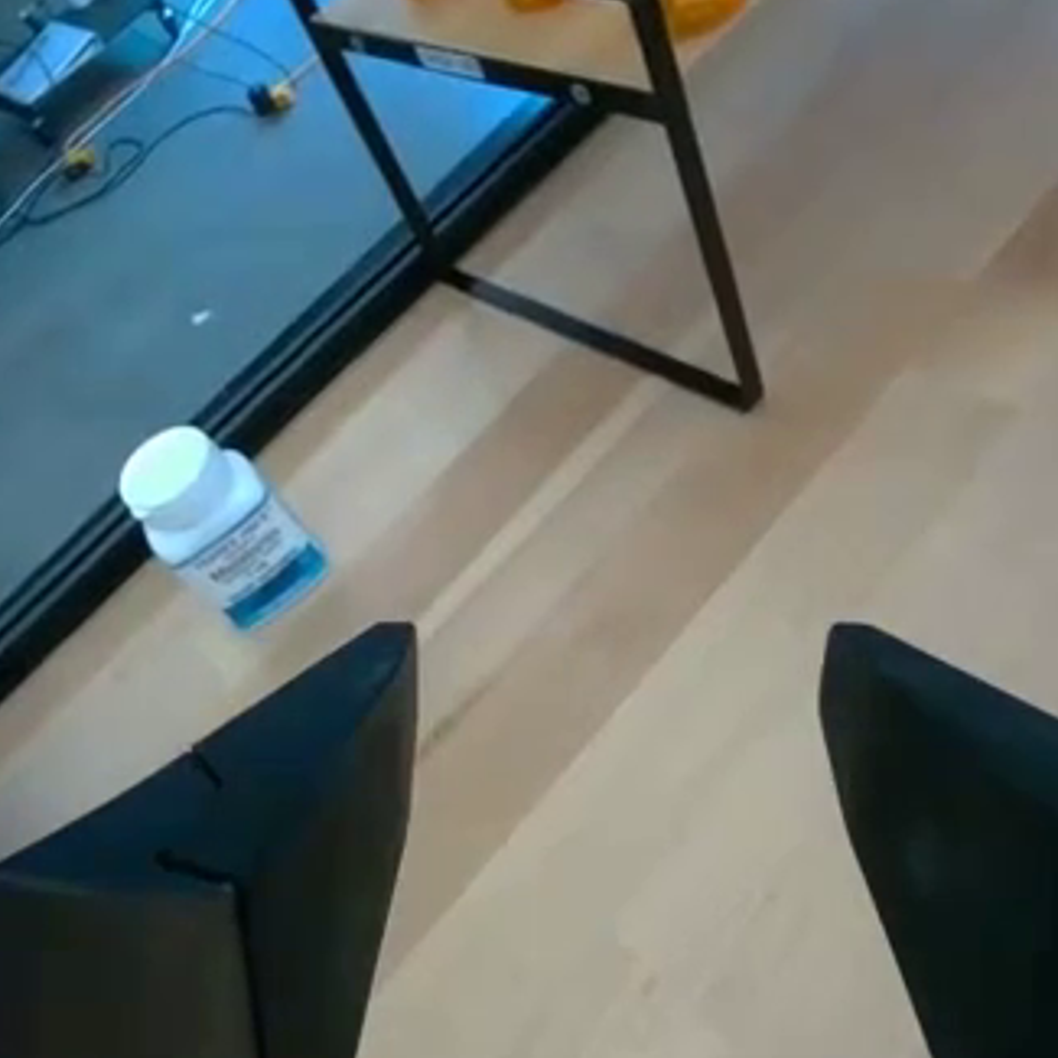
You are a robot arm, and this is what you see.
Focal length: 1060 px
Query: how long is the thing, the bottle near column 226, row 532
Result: 90mm
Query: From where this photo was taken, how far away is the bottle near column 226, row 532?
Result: 412mm
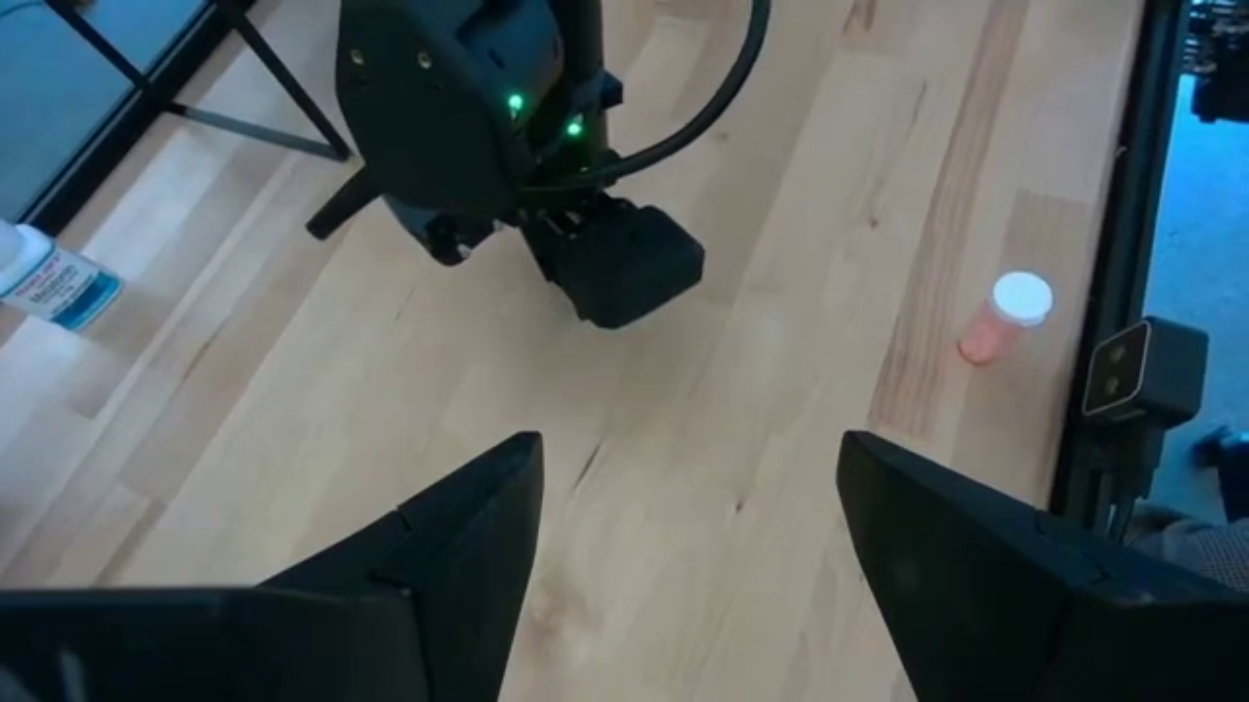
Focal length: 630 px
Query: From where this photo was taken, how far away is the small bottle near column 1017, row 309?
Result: 303mm
